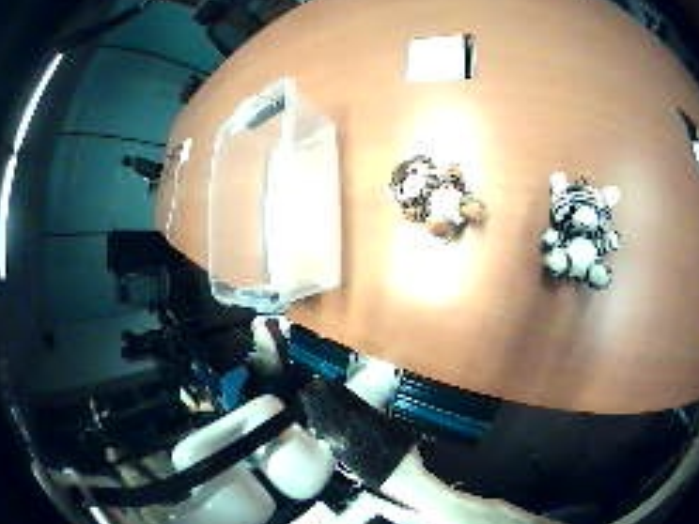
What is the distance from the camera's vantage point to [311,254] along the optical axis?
0.387m

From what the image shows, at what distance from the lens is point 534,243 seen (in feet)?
0.903

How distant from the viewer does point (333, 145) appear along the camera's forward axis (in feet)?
1.525

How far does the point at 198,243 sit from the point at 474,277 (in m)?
1.162

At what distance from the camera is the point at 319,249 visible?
41.0 centimetres

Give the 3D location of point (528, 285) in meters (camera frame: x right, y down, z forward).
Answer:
(0.298, 0.039, 0.281)

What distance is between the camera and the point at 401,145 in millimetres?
396

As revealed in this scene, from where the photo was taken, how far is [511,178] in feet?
0.951

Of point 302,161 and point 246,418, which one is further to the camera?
point 302,161

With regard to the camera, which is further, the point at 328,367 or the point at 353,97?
the point at 328,367

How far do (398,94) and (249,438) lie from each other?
27.60 inches

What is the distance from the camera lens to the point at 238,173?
1.723 ft

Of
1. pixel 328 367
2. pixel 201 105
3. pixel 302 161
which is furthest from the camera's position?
pixel 201 105

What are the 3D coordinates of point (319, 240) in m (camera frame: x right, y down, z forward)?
(-0.057, -0.041, 0.406)

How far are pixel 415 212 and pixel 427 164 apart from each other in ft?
0.272

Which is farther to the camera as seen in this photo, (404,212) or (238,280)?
(238,280)

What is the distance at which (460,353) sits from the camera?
1.125 ft

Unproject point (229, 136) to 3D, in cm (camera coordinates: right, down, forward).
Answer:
(-32.5, -33.4, 47.7)

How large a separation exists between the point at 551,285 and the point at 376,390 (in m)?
0.394

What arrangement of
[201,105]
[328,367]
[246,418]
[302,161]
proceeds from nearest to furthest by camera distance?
[246,418]
[302,161]
[328,367]
[201,105]

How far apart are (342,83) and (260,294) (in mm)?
577

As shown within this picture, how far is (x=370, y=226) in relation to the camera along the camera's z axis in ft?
1.441

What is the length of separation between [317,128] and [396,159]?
18.1cm
